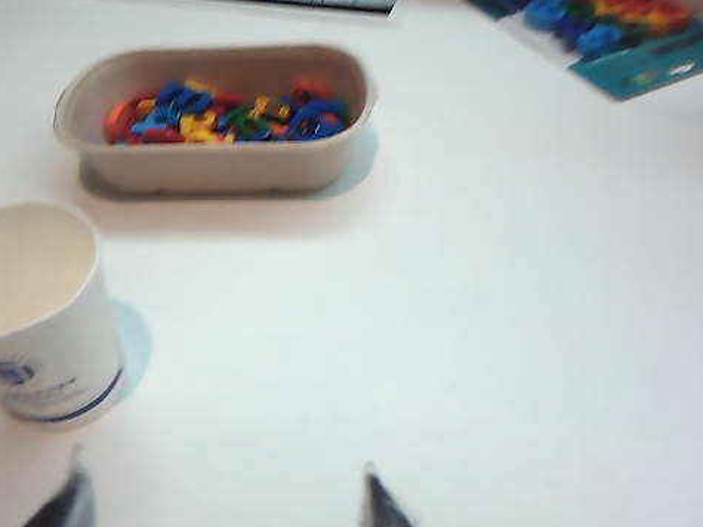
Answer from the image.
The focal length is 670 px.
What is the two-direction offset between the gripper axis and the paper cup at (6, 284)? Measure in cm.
Move 12.1 cm left and 10.2 cm down.
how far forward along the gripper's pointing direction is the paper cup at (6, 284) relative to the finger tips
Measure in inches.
Approximately 7.1 in.
